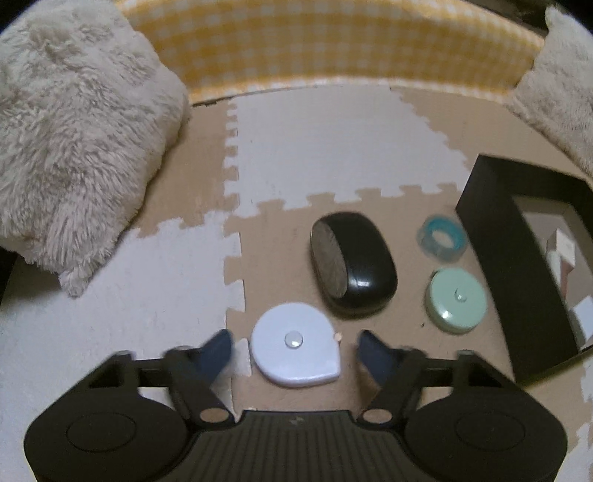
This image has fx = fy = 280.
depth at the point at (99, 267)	22 cm
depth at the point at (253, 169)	28 cm
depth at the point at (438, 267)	20 cm
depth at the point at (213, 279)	21 cm
